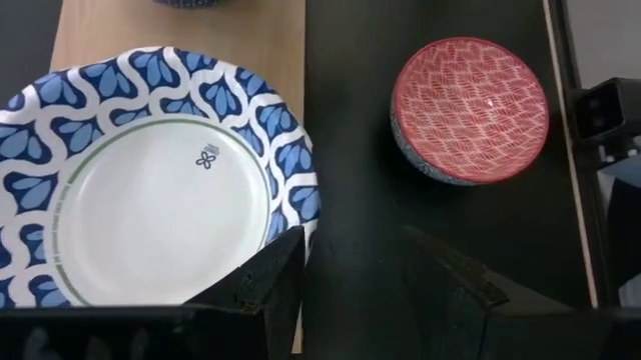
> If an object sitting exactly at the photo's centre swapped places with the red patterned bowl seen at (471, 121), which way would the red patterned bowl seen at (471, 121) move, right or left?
left
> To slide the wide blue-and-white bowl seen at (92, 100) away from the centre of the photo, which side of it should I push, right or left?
right
